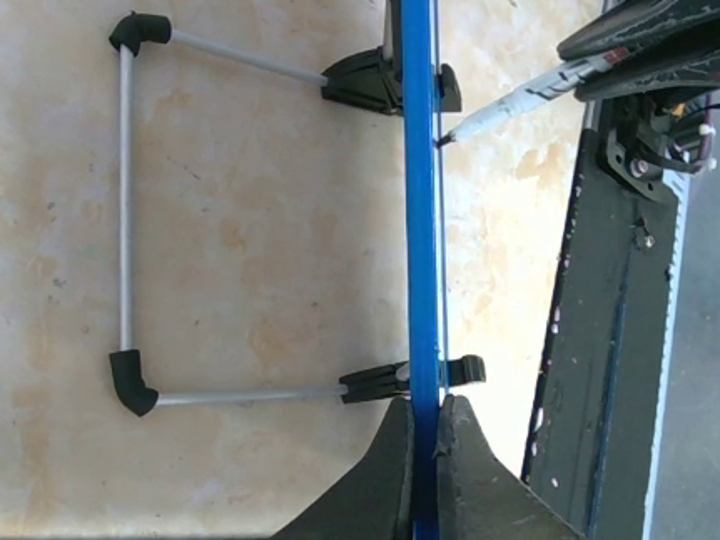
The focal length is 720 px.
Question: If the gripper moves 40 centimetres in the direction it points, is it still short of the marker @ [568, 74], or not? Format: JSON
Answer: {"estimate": false}

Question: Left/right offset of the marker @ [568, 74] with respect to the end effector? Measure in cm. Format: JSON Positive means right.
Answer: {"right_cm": 5.1}

